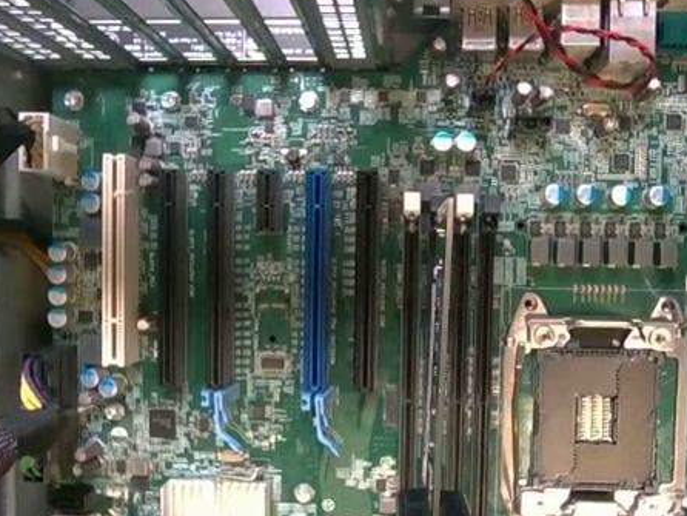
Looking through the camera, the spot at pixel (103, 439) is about 266 millimeters away.
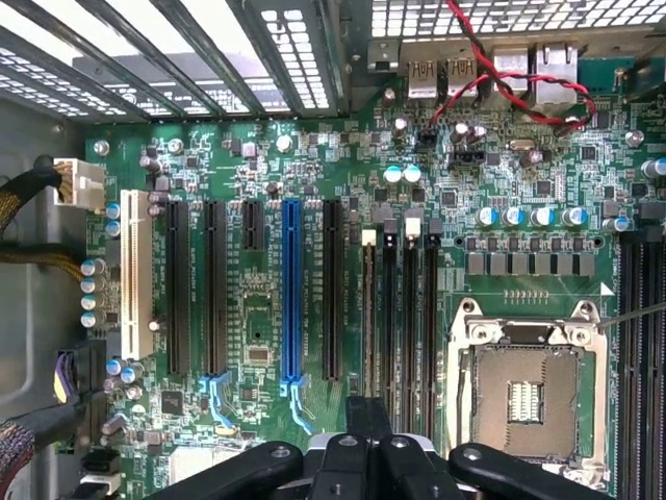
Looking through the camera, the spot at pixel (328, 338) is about 203 millimeters away.
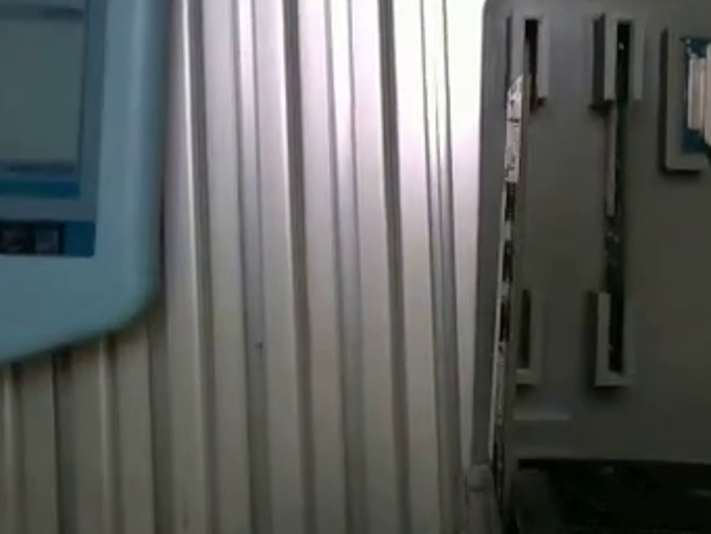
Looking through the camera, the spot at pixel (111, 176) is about 315 millimeters away.
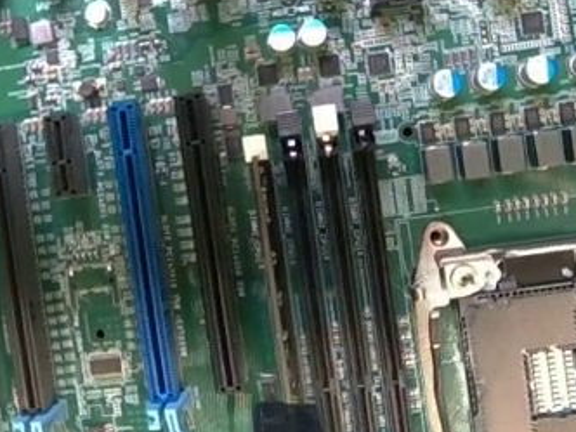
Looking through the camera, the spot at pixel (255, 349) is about 214 millimeters away.
